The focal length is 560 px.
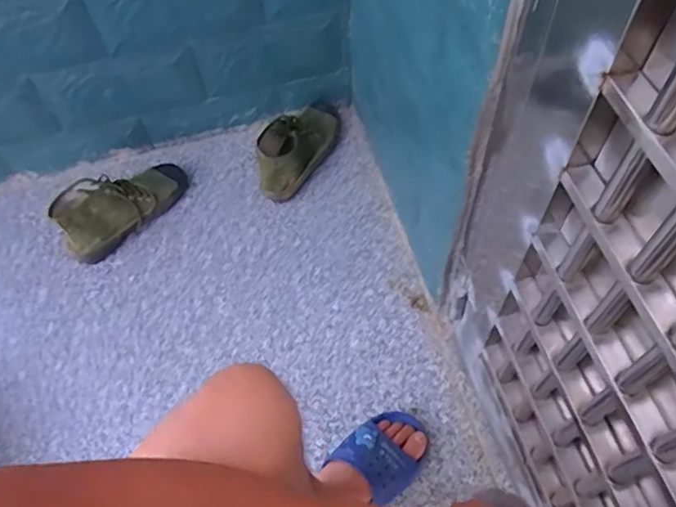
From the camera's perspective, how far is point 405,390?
0.902 metres

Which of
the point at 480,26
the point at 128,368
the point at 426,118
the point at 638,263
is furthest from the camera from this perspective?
the point at 128,368

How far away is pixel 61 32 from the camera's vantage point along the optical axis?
939mm

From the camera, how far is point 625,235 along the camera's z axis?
1.440 ft

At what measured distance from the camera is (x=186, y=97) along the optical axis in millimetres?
1133

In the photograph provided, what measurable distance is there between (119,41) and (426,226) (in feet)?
2.034

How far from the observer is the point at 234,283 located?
1.021 metres

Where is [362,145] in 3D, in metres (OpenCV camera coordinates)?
(0.052, -0.228, 1.187)

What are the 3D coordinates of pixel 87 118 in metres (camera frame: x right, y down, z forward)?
(-0.484, -0.260, 1.102)

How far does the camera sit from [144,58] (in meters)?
1.038

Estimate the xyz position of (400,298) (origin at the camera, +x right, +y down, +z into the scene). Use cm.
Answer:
(11.1, 7.8, 98.8)

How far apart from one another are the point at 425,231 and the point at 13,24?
0.735m

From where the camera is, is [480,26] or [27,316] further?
[27,316]

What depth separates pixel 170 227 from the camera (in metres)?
1.095

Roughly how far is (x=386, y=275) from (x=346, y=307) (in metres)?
0.095

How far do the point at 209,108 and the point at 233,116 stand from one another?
0.180ft

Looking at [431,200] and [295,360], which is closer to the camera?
[431,200]

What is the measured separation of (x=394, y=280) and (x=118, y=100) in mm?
629

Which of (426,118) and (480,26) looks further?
(426,118)

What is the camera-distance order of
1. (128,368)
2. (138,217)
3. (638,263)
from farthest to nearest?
(138,217)
(128,368)
(638,263)

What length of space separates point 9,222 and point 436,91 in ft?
2.867

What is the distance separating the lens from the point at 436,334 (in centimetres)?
95.1

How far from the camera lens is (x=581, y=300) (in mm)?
512
